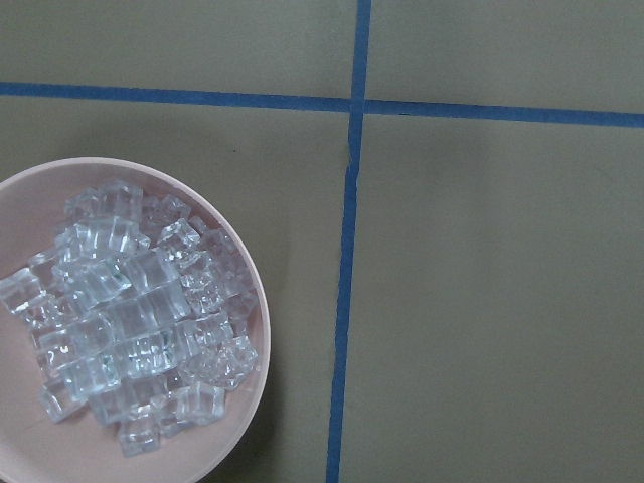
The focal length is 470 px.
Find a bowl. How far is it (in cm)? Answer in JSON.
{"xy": [72, 450], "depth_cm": 30.8}
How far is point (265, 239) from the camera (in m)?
0.353
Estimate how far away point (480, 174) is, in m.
0.345
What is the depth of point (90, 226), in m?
0.299
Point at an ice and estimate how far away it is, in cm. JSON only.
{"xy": [56, 401], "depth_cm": 31.9}
